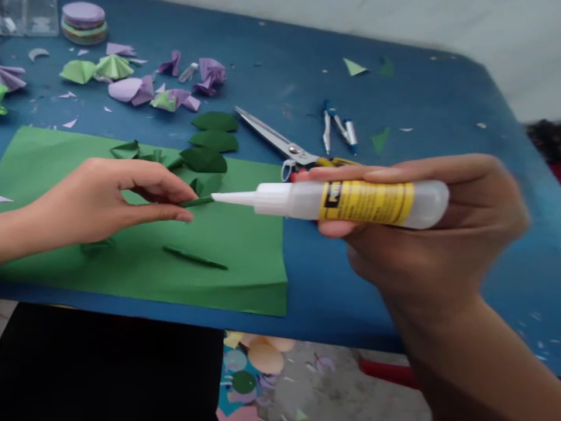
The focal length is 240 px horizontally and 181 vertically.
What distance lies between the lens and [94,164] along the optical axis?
0.376 feet

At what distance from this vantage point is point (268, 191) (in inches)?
5.94

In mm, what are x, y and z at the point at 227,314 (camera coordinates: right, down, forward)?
(-39, 117, 214)

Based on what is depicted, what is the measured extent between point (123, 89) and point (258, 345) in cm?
104.7

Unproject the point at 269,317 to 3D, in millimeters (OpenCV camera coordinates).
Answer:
(-7, 123, 234)

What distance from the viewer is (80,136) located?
20.9cm

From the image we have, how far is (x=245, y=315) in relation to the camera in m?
0.223

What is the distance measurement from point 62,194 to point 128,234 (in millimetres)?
102

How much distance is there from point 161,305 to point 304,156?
26.0cm

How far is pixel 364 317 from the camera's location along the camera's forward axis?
0.904ft

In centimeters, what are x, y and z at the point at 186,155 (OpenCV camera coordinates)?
(-8.7, -7.8, 25.2)

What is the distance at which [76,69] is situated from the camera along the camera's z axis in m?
0.223

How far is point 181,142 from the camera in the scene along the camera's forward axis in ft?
0.893

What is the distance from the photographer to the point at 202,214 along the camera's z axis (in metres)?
0.247

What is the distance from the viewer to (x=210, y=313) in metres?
0.206

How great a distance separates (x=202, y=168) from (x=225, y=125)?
83 mm

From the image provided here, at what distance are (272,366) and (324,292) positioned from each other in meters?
0.884

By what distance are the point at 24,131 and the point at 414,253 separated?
338mm
